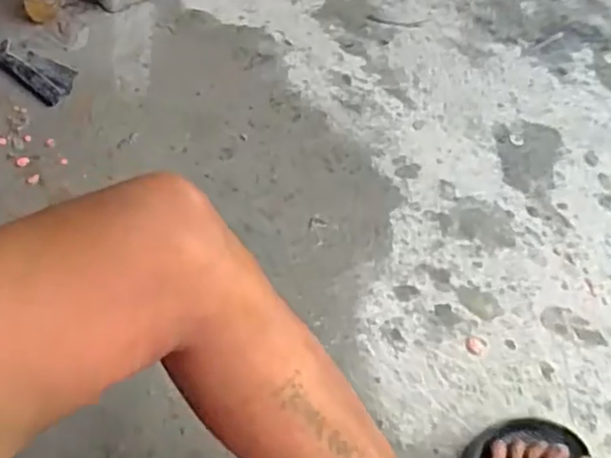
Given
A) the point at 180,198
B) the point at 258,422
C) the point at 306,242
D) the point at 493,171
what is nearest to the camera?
the point at 180,198

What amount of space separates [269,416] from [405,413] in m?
0.334

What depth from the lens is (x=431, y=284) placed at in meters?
0.886

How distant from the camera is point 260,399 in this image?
1.579ft

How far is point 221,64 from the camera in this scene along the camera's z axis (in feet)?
3.319

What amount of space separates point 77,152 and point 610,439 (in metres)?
0.732

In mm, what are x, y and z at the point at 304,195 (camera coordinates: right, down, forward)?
(-7, -50, 917)

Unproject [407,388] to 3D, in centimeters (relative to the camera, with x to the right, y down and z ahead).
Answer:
(10.8, 17.8, 80.3)

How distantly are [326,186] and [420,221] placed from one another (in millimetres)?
134

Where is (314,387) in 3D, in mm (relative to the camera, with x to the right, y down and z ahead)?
(2, 116, 510)

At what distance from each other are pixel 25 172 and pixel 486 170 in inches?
26.29

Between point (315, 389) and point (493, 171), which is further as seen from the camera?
point (493, 171)

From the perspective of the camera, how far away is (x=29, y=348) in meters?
0.389

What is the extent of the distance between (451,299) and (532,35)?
1.943 feet

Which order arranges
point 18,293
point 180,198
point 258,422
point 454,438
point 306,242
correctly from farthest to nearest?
point 306,242, point 454,438, point 258,422, point 180,198, point 18,293

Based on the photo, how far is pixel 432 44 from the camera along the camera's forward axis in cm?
115.8

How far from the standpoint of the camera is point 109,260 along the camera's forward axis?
15.92 inches

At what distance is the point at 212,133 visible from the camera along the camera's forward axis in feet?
3.085

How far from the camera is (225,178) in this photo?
905mm

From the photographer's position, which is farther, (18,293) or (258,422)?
(258,422)

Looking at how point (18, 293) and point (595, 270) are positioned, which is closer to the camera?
point (18, 293)

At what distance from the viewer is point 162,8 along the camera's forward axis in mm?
1082

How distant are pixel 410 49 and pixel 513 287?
450 mm
